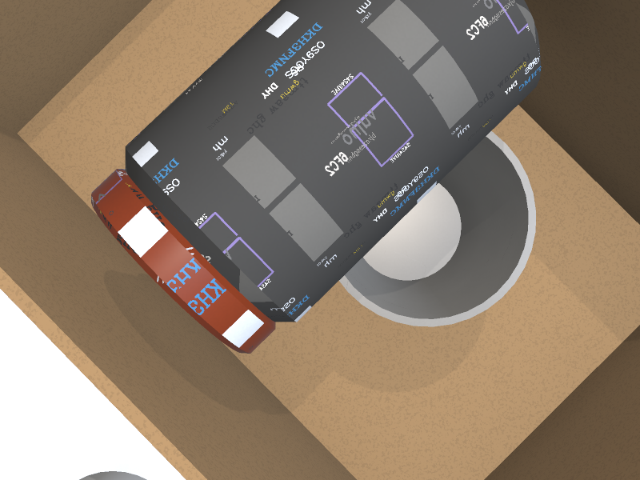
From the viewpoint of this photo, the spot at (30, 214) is 28.6 cm away.
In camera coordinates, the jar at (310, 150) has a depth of 21.7 cm.
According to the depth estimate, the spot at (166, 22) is 38.7 cm from the camera.
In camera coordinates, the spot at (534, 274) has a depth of 38.1 cm.
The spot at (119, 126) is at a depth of 38.6 cm.
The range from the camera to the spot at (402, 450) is 38.0 cm.
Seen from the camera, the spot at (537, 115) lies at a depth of 37.4 cm.
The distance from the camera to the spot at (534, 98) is 36.0 cm.
